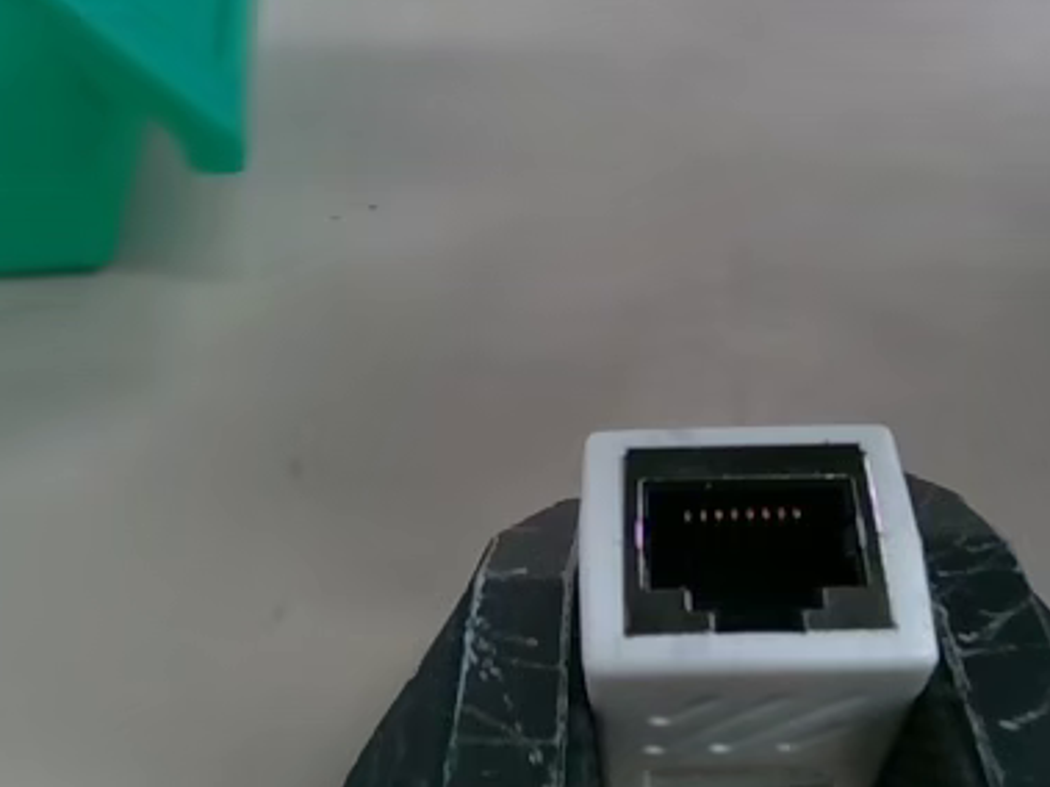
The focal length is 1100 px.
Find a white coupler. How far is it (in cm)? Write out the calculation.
Position in the image: (752, 641)
Edges: (582, 646), (934, 636)
Size in the image = sqrt((934 - 582)^2 + (646 - 636)^2) = 352 px
Physical size: about 2.2 cm
Distance from the camera = focal length * physical size / size in the image = 1100 * 2.2 / 352 = 6.9 cm
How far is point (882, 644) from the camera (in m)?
0.067
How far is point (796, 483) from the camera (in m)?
0.076
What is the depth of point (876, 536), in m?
0.073
